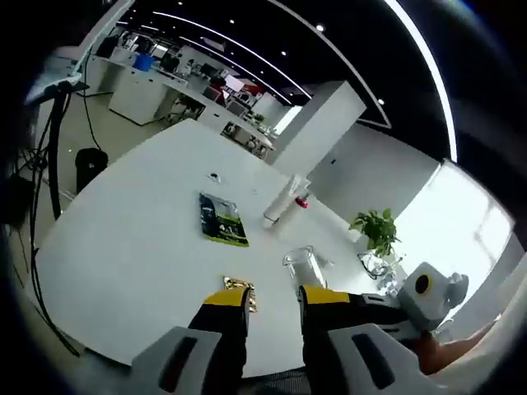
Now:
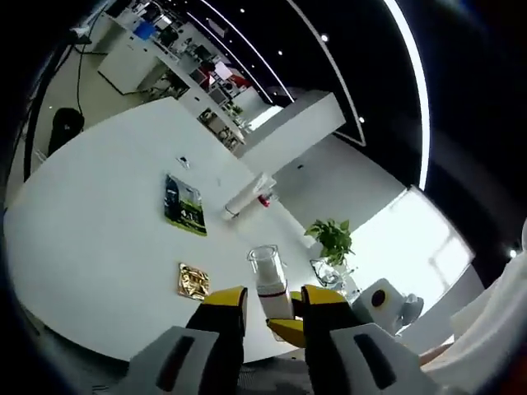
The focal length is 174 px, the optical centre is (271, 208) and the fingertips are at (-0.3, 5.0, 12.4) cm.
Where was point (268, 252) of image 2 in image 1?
[303, 254]
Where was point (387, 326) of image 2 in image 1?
[434, 311]
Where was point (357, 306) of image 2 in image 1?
[402, 296]
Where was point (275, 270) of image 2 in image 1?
[313, 271]
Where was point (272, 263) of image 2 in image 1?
[309, 265]
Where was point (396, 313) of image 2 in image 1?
[442, 297]
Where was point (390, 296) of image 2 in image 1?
[434, 279]
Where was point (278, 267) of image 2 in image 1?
[316, 267]
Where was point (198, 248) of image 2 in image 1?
[241, 259]
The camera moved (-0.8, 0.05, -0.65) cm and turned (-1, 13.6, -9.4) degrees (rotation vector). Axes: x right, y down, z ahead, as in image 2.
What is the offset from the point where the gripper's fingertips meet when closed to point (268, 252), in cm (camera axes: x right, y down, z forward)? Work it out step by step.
In image 1: (303, 254)
Lens distortion: too large to triangulate
Depth: about 14.8 cm
Right of the camera = (x - centre x) * depth / focal length = (268 - 271) * 14.8 / 174 = -0.3 cm
Down from the camera = (y - centre y) * depth / focal length = (252 - 208) * 14.8 / 174 = 3.7 cm
From the fingertips = (right, down, depth) - fingertips = (-0.3, 3.7, 14.8) - (-0.3, 5.0, 12.4) = (0.0, -1.3, 2.4) cm
Between the fingers? no
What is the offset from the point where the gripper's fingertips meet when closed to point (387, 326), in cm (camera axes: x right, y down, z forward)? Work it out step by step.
In image 1: (434, 311)
Lens distortion: too large to triangulate
Depth: about 13.3 cm
Right of the camera: about 13.4 cm
Down from the camera: about 13.7 cm
From the fingertips = (right, down, depth) - fingertips = (13.4, 13.7, 13.3) - (-0.3, 5.0, 12.4) = (13.7, 8.7, 0.9) cm
Between the fingers? no
